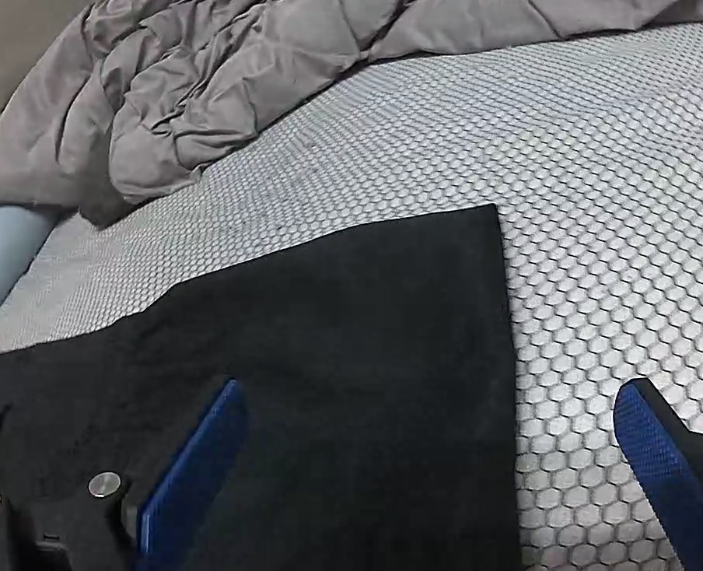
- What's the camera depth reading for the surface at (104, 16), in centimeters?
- 76.6cm
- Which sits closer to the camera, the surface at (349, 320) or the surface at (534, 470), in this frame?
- the surface at (534, 470)
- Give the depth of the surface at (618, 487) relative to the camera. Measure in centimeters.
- 14.9cm
